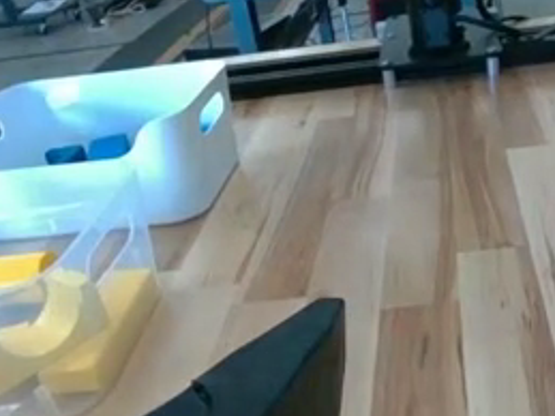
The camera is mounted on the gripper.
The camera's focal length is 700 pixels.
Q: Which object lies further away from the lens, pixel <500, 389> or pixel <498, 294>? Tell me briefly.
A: Between pixel <498, 294> and pixel <500, 389>, the one that lies farther from the camera is pixel <498, 294>.
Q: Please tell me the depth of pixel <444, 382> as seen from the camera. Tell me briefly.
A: Pixel <444, 382> lies at roughly 12.5 inches from the camera.
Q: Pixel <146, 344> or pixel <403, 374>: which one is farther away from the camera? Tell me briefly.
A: When pixel <146, 344> and pixel <403, 374> are compared by camera distance, the farther is pixel <146, 344>.
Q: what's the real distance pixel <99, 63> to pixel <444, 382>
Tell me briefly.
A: As the crow flies, pixel <99, 63> to pixel <444, 382> is 151.9 inches.
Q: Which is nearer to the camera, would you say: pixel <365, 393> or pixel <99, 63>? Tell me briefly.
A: Between pixel <365, 393> and pixel <99, 63>, the lens is nearest to pixel <365, 393>.
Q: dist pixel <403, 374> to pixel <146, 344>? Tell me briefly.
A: Going straight from pixel <403, 374> to pixel <146, 344> covers 6.0 inches.
